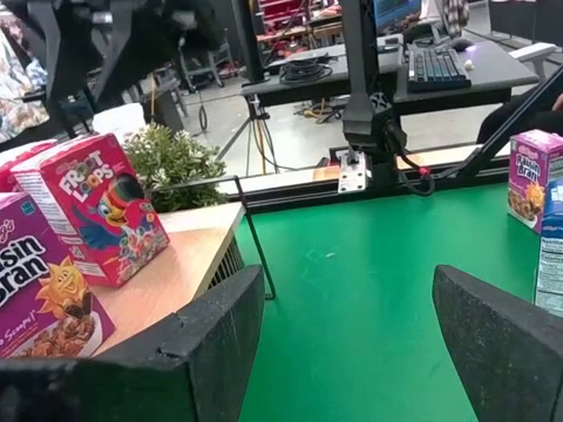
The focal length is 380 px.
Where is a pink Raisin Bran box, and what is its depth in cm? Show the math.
Pixel: (542, 152)
Opposite edges: (539, 232), (544, 133)
Span in pixels = √((544 − 539)² + (232 − 133)²) = 99 px
Actual span ≈ 12.9 cm
Depth = focal length × actual span / span in pixels = 380 × 12.9 / 99 = 49.5 cm
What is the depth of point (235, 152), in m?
3.52
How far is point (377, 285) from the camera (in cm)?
48.6
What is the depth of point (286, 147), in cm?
337.6
